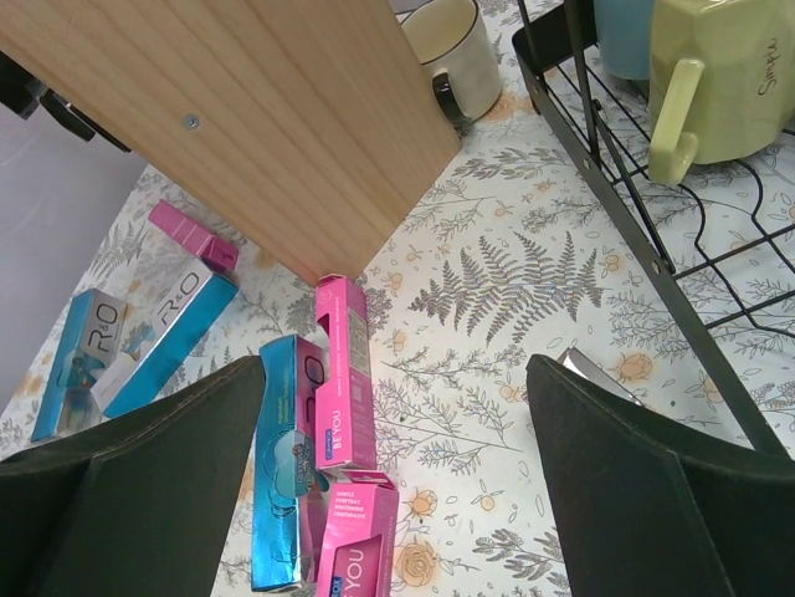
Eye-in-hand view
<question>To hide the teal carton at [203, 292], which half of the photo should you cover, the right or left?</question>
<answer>left</answer>
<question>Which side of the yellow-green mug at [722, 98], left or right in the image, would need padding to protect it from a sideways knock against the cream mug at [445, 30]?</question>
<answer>left</answer>
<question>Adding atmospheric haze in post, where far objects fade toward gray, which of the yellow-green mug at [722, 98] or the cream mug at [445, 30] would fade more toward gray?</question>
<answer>the cream mug</answer>
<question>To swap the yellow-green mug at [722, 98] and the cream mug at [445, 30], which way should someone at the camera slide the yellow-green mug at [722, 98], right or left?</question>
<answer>left</answer>
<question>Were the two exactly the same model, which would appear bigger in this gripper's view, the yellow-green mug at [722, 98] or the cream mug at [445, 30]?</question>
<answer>the yellow-green mug</answer>
